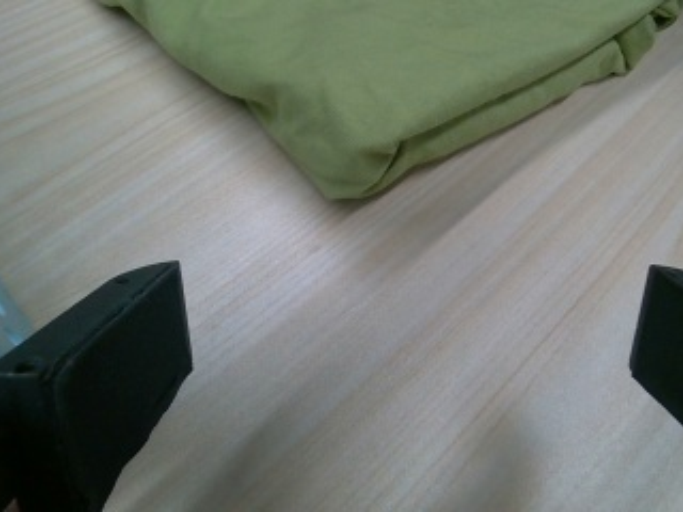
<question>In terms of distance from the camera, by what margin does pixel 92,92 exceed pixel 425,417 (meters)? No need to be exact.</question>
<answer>By about 0.06 meters.</answer>
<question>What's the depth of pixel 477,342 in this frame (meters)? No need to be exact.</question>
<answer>0.13 meters or so.</answer>
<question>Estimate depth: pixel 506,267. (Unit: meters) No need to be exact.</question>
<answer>Maybe 0.14 meters.</answer>
